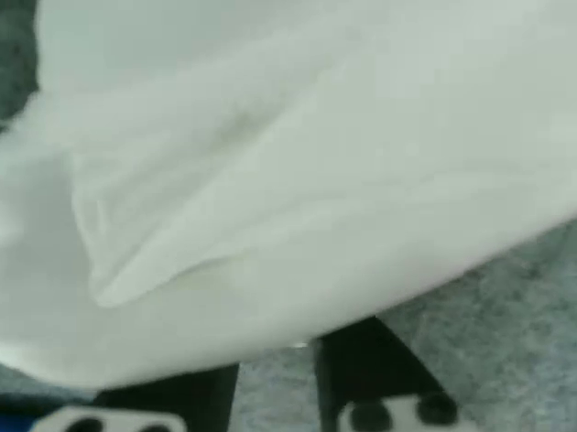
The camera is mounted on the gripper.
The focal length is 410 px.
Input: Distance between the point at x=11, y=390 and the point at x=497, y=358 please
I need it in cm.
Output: 16.7
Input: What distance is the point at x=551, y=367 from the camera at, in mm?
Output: 161
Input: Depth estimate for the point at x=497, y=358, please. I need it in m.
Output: 0.153
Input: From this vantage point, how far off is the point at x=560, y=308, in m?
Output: 0.141
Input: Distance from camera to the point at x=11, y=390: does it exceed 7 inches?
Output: No
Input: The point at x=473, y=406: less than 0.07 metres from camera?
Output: No
